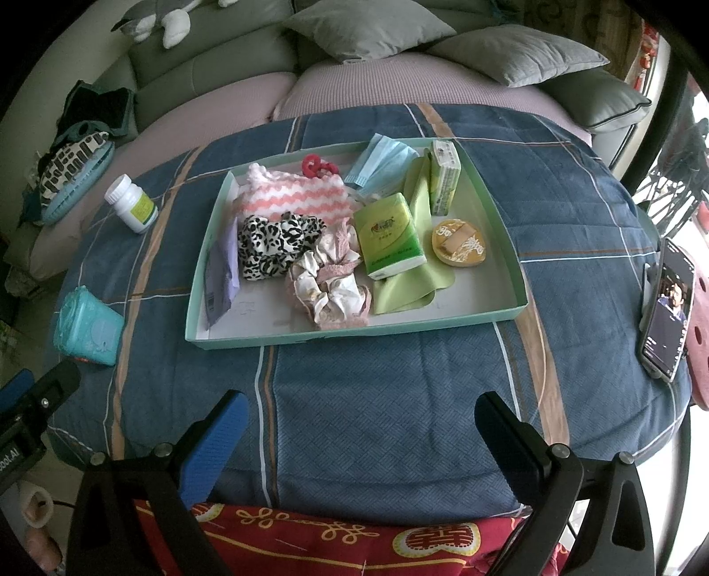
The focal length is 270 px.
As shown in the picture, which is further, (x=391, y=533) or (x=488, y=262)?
(x=488, y=262)

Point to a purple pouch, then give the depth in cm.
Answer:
(222, 275), 22.2 cm

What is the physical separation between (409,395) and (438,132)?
0.360m

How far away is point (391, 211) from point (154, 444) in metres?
0.314

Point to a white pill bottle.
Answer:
(131, 203)

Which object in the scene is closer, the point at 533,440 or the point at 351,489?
the point at 533,440

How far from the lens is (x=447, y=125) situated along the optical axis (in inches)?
13.03

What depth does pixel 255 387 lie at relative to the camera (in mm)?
208

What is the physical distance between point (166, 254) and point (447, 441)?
0.383m

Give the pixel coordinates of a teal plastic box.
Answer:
[87, 328]

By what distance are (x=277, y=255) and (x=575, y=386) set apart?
0.283 meters

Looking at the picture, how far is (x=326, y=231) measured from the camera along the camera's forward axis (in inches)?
8.85

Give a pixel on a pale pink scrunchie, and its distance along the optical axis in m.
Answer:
(330, 289), 0.215 m

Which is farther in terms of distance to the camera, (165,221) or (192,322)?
(165,221)

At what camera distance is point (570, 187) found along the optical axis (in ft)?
0.822

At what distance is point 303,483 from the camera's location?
0.172m

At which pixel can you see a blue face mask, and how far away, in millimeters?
(380, 161), 258 millimeters

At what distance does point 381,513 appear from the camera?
15.6cm

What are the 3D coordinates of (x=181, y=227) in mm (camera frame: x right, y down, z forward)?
(-248, -119, 309)

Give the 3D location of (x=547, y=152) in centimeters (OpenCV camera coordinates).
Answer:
(28.1, -23.9, 28.3)

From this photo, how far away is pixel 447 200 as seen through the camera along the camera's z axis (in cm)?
23.9

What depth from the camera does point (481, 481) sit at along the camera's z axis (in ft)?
0.512

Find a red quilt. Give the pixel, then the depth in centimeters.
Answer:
(355, 541), 12.7 centimeters
